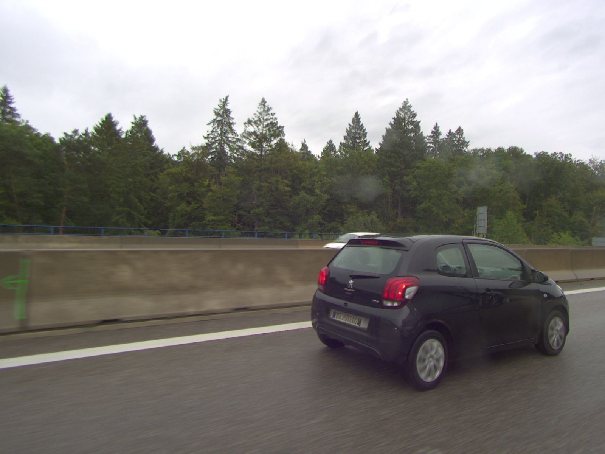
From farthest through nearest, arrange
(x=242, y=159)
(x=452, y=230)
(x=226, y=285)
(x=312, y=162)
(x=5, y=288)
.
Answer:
1. (x=452, y=230)
2. (x=242, y=159)
3. (x=312, y=162)
4. (x=5, y=288)
5. (x=226, y=285)

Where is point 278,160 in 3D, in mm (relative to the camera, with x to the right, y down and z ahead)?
(-3850, -10402, 60746)

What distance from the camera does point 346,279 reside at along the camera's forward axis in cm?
318

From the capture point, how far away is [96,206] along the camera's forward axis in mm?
43270

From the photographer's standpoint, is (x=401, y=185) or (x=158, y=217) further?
(x=401, y=185)

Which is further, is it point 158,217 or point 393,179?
point 393,179

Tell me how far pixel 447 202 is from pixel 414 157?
46.7ft

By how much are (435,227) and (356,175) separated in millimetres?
17209

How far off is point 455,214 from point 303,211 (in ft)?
119

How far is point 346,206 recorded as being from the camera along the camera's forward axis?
7225 centimetres

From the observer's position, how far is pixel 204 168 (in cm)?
6014

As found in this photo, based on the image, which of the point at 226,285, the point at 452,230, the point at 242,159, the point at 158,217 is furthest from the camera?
the point at 452,230

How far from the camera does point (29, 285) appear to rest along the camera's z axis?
15.9 feet

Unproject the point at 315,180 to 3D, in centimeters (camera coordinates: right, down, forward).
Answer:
(190, -668, 5604)

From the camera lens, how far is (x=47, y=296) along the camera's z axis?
16.2 ft

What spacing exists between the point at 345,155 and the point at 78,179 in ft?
145

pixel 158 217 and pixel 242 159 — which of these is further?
pixel 242 159

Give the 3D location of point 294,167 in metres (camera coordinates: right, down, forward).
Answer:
(-1.29, -9.86, 63.88)

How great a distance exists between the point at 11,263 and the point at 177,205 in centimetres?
5238

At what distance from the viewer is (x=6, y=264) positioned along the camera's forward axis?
4727 mm

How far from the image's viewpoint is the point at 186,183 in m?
56.0

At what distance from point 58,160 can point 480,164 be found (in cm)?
7620

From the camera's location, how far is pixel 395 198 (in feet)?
261
